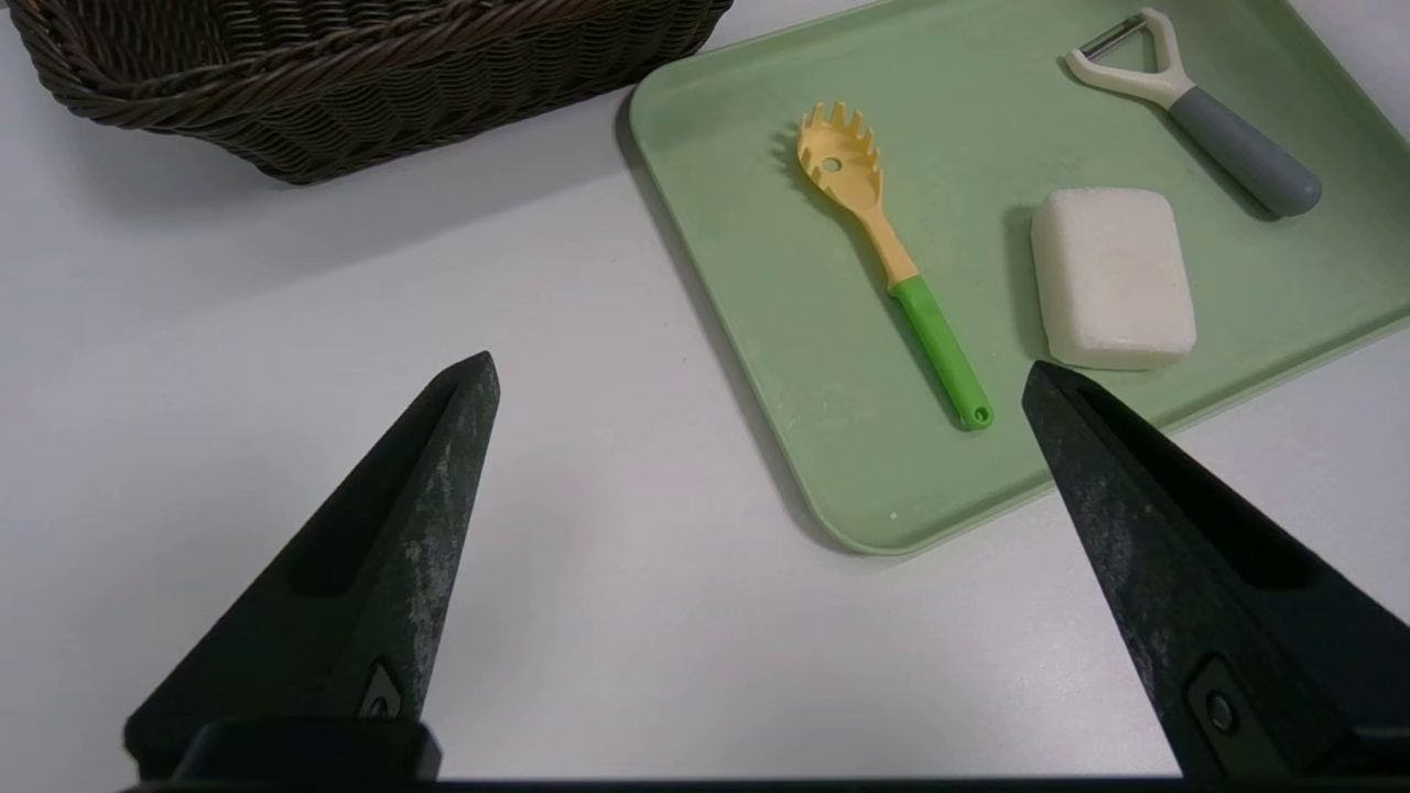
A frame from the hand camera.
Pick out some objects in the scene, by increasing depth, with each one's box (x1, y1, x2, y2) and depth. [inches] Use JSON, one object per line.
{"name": "brown wicker basket", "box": [10, 0, 733, 184], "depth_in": 10.0}
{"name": "white block", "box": [1032, 188, 1196, 370], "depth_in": 12.3}
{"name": "gray white peeler", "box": [1066, 8, 1322, 217], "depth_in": 13.8}
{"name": "yellow green pasta spoon", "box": [798, 102, 994, 430], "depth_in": 13.8}
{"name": "green tray", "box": [631, 0, 1410, 554], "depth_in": 14.7}

